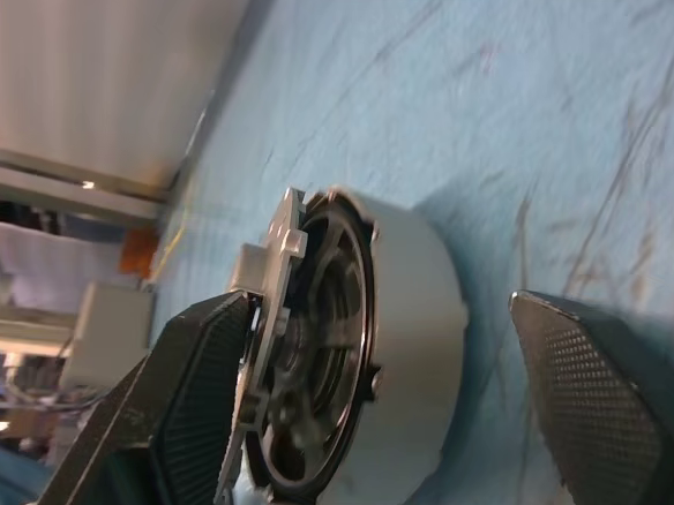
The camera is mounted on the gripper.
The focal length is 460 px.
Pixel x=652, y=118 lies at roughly 97 mm from the camera.
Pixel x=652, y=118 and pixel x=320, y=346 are 91 mm apart.
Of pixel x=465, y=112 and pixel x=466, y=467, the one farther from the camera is pixel x=465, y=112.
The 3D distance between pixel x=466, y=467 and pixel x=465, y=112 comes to 108 mm.
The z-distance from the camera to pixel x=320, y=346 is 118 mm.
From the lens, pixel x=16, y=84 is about 701 mm away.
